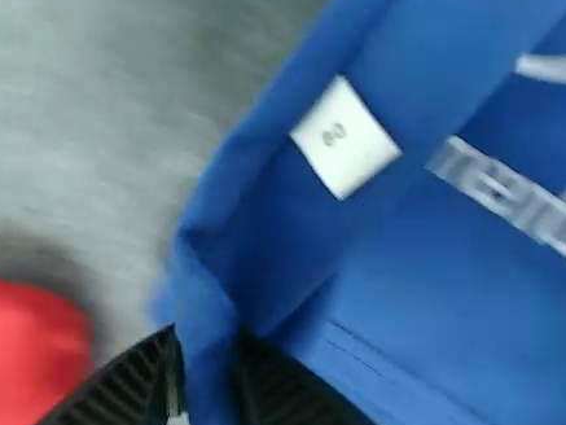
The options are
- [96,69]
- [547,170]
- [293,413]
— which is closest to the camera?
[293,413]

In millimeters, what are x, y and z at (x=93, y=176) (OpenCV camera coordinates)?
(-67, -13, 204)

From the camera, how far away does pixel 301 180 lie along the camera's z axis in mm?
165

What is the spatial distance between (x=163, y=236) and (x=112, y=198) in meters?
0.023

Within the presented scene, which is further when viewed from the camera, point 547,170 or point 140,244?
point 140,244

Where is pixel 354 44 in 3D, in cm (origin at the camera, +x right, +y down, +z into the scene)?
(1.9, -4.4, 15.9)

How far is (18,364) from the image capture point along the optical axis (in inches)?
6.96

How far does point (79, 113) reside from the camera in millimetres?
201

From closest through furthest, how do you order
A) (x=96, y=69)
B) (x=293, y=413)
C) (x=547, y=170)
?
(x=293, y=413) → (x=547, y=170) → (x=96, y=69)

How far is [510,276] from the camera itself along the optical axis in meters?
0.181

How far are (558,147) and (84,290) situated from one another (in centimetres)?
16.3

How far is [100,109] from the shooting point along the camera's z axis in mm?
200

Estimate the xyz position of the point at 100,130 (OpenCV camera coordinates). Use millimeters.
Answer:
(-64, -29, 201)

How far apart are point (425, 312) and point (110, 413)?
116mm

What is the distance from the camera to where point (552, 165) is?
0.174 meters

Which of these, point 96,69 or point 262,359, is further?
point 96,69

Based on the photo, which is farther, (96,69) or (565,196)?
(96,69)

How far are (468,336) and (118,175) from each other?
0.128m

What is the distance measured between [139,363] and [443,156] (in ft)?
0.356

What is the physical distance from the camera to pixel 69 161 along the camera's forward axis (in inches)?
8.05

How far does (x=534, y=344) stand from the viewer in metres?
0.184

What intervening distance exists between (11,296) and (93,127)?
64 millimetres

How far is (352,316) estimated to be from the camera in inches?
7.40
